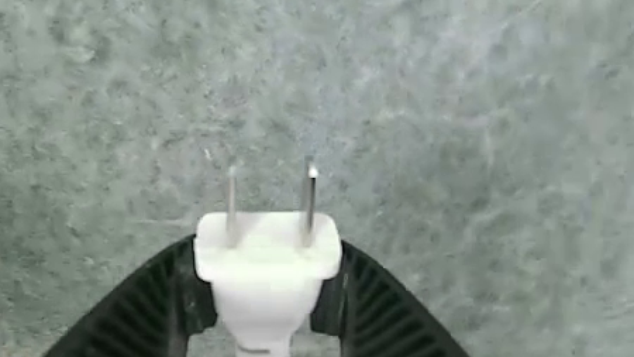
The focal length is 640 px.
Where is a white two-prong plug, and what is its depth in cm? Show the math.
Position in the image: (266, 261)
Endpoints: (214, 297), (341, 254)
Span in the image = √((341 - 214)² + (297 - 254)²) = 134 px
Actual span ≈ 2.5 cm
Depth = focal length · actual span / span in the image = 640 · 2.5 / 134 = 11.9 cm
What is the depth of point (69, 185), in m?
0.24
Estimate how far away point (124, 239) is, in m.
0.25
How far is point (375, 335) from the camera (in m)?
0.10
